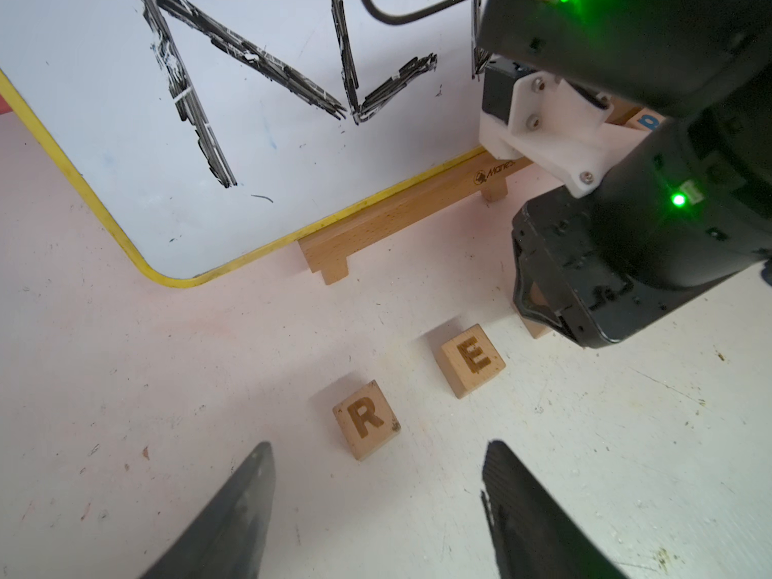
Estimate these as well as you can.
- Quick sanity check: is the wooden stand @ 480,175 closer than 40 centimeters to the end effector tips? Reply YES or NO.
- YES
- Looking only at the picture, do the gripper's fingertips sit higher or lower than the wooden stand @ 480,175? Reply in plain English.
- The gripper's fingertips are lower in the picture.
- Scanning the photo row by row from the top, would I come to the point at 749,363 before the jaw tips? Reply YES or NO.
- YES.
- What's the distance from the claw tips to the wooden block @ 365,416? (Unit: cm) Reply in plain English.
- Straight-line range from the fingertips to the wooden block @ 365,416: 10.1 centimeters.
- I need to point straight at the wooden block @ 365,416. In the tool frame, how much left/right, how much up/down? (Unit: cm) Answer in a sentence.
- Aligning the claw with the wooden block @ 365,416 in the gripper's frame takes 0.7 centimeters left and 6.8 centimeters down.
